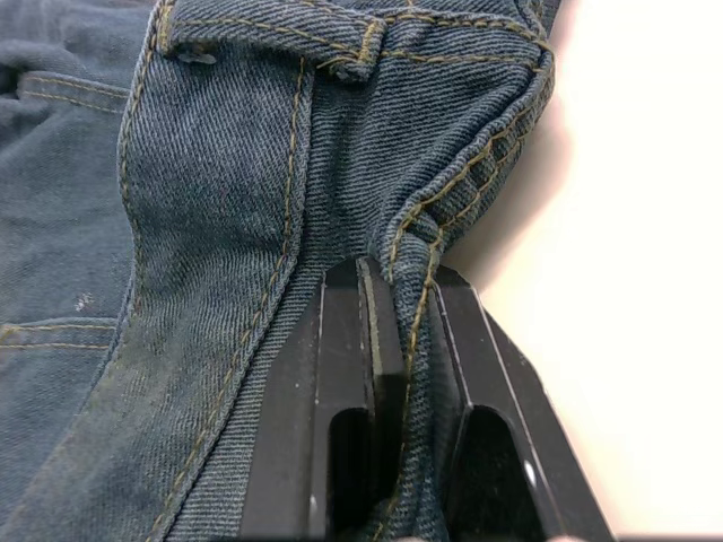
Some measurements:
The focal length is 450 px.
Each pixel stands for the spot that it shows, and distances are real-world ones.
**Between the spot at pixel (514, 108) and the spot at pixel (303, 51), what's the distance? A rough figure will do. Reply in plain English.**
Around 4 cm, point to point.

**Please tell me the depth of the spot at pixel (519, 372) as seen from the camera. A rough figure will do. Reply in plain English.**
The spot at pixel (519, 372) sits about 6 cm away.

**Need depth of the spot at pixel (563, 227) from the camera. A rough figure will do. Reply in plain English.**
Looks like 10 cm.

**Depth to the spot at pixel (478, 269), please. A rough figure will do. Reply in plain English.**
That's 10 cm.

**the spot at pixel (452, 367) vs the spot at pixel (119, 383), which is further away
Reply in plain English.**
Farther: the spot at pixel (119, 383)

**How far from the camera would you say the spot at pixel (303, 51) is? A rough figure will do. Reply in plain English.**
9 cm from the camera.

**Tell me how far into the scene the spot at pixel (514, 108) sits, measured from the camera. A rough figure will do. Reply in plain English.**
Its depth is about 8 cm.

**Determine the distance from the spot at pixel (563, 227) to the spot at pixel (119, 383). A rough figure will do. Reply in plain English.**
roughly 11 cm

